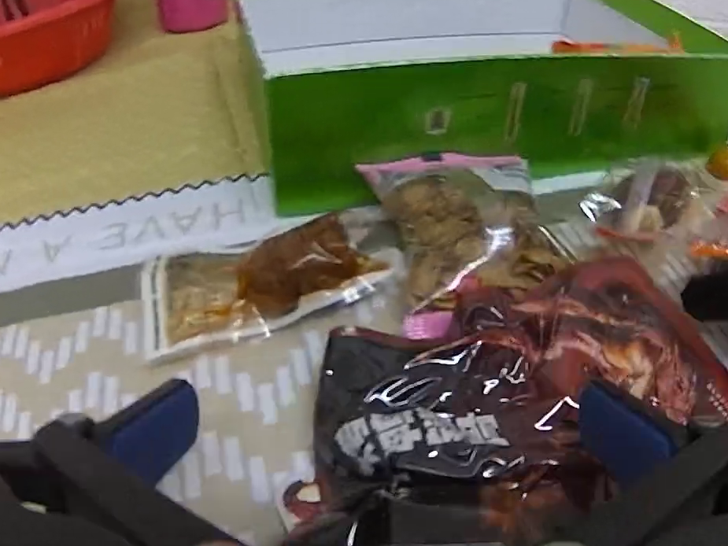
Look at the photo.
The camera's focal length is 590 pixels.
Need the cracker packet located at <212, 297>'s length. (Unit: inches) No need to be exact. Answer: 4
What's the as-the-crow-flies distance from the cracker packet located at <212, 297> to the dark red foil bag located at <448, 440> in inches? No need to be exact. Answer: 4
Please check if the cracker packet located at <212, 297>'s width goes beyond 0.5 in. Answer: Yes.
